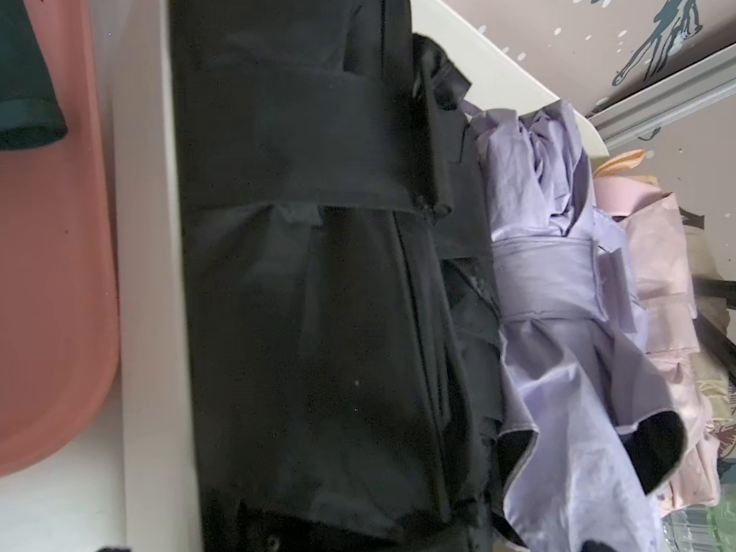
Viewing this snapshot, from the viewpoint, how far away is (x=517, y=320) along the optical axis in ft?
0.561

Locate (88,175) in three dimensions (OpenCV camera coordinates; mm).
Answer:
(-97, -32, 160)

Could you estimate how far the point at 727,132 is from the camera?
58.9 centimetres

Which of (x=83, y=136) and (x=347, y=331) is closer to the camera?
(x=347, y=331)

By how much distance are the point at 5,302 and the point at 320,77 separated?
113 mm

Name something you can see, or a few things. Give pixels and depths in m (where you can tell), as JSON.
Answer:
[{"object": "storage box", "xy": [147, 325]}, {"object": "black umbrella", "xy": [309, 256], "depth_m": 0.104}]

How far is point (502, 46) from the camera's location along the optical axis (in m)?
0.504

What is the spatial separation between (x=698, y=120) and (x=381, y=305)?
2.235ft

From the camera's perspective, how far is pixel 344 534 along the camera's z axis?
94mm

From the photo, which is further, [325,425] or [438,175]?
[438,175]

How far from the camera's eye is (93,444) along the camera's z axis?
14.6 centimetres

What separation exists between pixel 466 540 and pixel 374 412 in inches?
1.42

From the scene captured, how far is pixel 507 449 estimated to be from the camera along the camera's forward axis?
0.157m

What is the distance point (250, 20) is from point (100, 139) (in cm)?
8.5

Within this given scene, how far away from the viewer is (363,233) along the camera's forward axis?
0.355 feet

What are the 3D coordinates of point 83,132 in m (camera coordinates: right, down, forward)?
(-0.098, -0.046, 0.160)

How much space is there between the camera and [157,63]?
0.115 meters

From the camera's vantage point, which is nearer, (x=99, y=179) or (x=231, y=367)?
(x=231, y=367)
